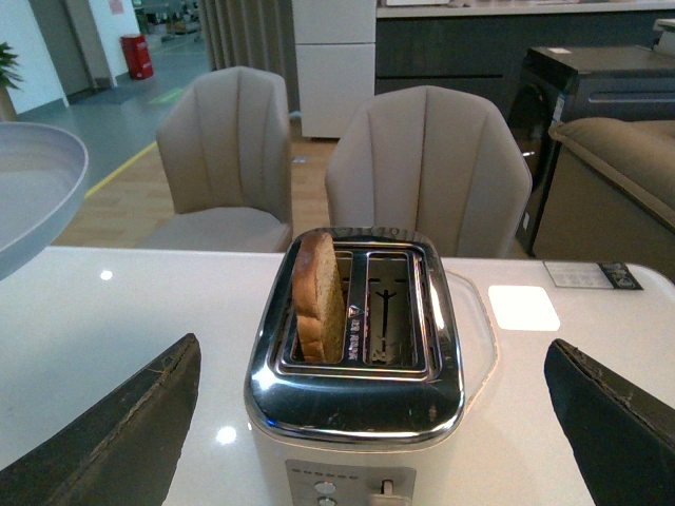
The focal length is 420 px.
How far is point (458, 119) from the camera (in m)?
1.015
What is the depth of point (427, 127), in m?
1.037
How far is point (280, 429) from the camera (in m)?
0.263
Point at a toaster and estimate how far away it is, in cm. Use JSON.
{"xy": [352, 431], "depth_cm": 25.9}
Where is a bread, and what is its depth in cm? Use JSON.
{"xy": [317, 287], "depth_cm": 32.5}
